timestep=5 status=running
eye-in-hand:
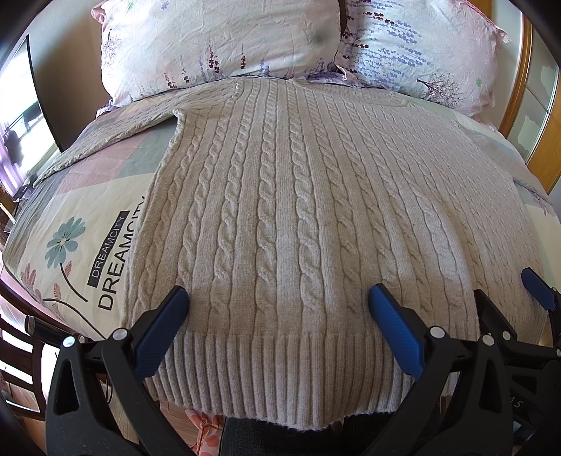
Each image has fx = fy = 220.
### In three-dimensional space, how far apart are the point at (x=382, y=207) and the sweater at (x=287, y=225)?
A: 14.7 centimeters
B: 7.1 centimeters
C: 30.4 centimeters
B

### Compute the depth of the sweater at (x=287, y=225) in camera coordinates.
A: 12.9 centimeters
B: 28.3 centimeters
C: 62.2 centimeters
A

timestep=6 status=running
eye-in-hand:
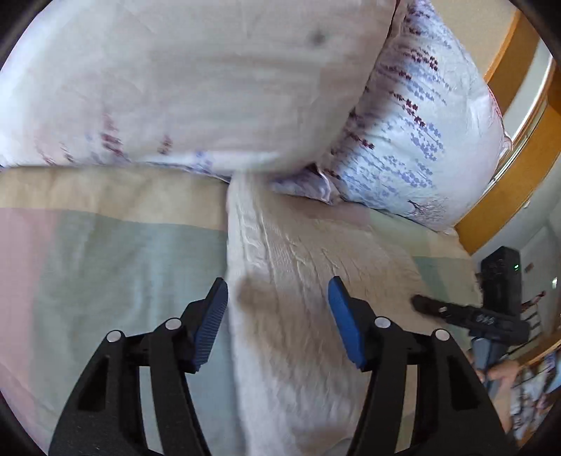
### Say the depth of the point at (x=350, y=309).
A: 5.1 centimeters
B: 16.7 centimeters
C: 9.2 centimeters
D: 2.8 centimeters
C

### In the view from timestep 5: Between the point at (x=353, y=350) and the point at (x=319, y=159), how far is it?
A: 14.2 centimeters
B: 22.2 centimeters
A

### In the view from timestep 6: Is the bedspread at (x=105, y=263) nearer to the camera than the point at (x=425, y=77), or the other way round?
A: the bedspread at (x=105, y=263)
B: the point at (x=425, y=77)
A

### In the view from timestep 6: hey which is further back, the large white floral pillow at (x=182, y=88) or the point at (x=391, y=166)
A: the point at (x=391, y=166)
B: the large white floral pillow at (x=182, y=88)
A

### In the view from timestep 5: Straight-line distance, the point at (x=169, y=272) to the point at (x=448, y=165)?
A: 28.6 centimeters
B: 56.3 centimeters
A

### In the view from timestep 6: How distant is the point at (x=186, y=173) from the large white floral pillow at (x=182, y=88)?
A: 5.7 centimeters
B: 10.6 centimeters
B

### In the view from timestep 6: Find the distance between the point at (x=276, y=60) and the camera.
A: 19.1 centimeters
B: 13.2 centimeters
B

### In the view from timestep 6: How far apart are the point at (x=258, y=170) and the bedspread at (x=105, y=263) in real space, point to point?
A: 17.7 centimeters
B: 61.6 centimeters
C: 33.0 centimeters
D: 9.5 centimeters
A

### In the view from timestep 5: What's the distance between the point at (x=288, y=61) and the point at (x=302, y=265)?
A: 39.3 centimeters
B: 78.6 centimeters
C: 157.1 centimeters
A

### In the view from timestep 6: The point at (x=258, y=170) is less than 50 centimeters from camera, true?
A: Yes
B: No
A

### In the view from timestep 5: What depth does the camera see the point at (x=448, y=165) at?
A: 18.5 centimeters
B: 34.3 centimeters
A

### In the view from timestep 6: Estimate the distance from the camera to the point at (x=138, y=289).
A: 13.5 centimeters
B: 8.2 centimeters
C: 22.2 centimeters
A

